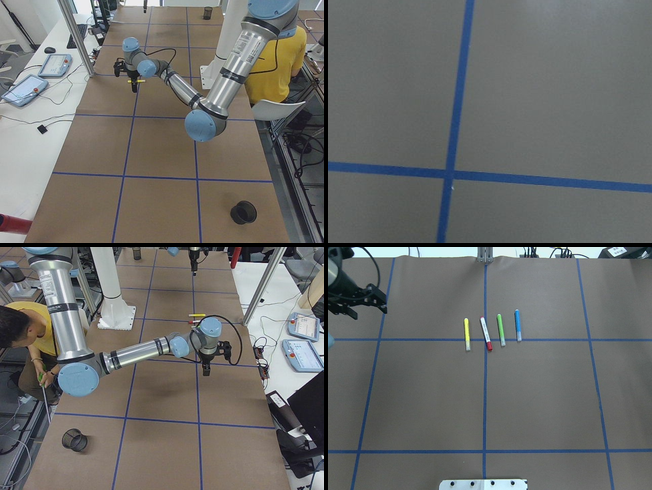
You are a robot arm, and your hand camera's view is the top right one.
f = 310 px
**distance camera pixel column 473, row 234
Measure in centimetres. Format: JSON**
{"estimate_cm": 35.9}

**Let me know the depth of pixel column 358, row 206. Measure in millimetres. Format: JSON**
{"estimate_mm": 348}

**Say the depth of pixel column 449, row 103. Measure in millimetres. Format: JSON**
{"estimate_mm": 361}

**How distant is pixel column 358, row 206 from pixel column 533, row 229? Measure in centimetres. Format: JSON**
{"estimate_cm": 19.8}

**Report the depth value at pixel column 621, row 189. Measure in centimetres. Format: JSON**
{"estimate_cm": 37.9}

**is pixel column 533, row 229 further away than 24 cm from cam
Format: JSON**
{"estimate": true}

